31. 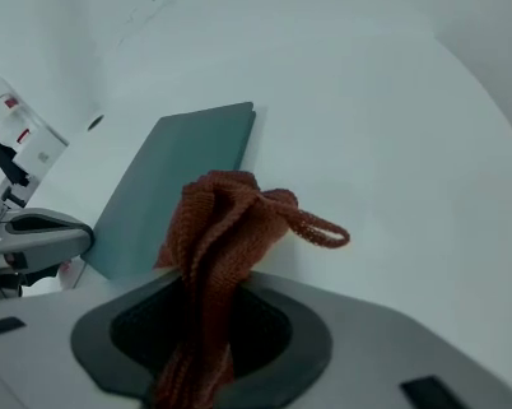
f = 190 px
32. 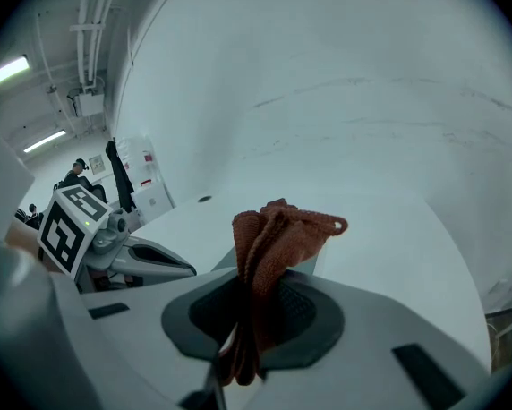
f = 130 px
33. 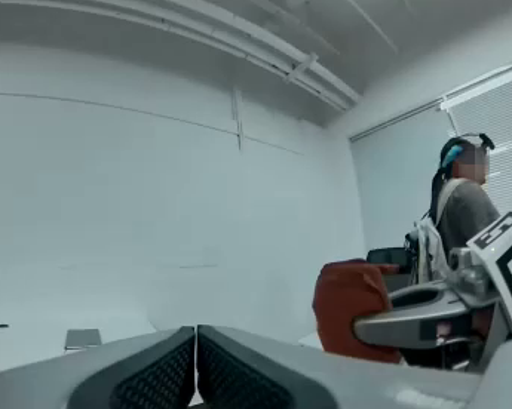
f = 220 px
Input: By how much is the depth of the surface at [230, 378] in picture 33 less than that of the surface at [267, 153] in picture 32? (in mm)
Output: 368 mm
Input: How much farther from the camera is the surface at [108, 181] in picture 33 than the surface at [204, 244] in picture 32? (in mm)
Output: 866 mm
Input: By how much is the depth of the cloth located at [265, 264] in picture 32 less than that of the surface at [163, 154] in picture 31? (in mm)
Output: 116 mm
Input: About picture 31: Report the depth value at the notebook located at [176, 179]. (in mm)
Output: 175 mm
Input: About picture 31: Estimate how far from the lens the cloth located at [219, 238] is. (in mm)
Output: 94 mm
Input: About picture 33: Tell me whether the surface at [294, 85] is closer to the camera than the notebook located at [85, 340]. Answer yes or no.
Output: no
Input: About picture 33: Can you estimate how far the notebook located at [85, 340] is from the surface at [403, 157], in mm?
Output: 2855 mm
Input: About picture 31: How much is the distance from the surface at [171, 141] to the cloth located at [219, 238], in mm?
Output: 168 mm
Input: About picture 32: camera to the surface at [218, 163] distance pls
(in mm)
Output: 597 mm
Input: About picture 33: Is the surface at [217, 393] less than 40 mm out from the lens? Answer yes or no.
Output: no
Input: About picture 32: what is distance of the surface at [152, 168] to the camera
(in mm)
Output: 1061 mm
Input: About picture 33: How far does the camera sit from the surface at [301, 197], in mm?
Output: 2283 mm
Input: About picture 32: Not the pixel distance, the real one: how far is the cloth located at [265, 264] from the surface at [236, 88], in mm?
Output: 544 mm
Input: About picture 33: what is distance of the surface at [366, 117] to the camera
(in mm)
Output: 2482 mm
